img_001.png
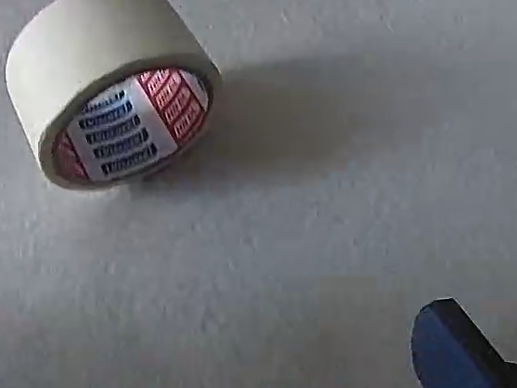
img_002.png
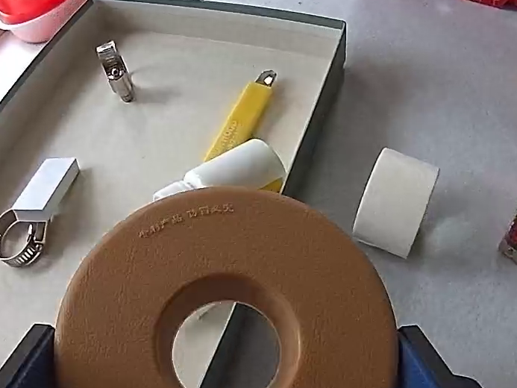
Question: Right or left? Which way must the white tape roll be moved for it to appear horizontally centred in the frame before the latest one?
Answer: Right

